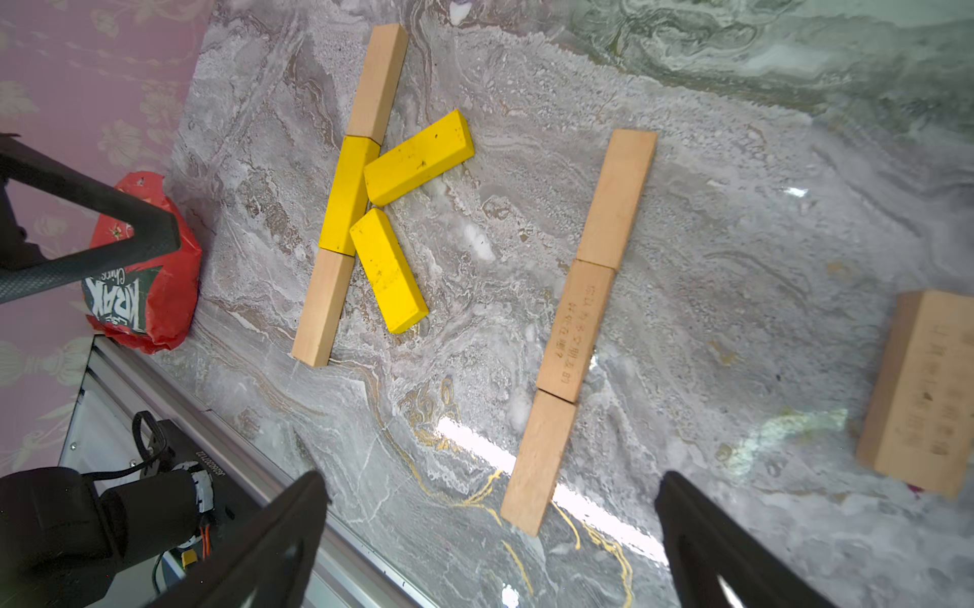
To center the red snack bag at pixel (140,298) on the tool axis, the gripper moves 34.9 centimetres to the left and 6.5 centimetres down.
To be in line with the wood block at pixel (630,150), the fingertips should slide 8.0 centimetres to the right.
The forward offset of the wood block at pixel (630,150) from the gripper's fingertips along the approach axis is 14.8 centimetres.
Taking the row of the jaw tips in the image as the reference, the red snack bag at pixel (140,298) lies above it.
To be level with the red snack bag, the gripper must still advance 23.9 centimetres.
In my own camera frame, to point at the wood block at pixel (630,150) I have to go up.
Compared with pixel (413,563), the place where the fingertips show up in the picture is higher.
